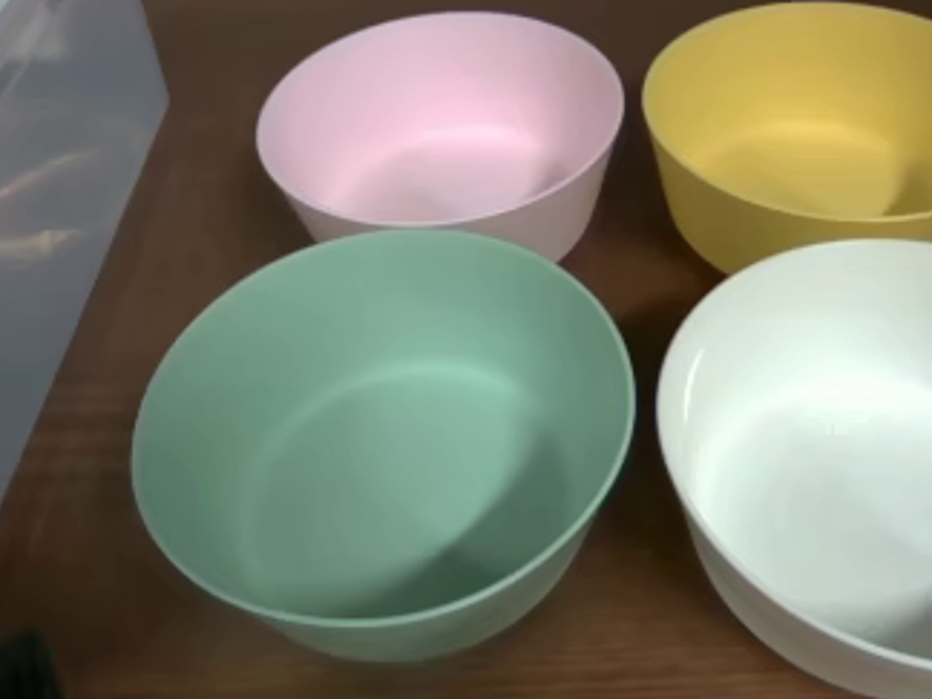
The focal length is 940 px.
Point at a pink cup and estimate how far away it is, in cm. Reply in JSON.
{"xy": [441, 122], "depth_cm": 36.3}
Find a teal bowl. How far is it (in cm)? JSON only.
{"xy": [389, 409], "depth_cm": 27.6}
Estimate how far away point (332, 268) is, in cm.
26.2
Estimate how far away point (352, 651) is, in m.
0.199
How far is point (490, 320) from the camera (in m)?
0.270
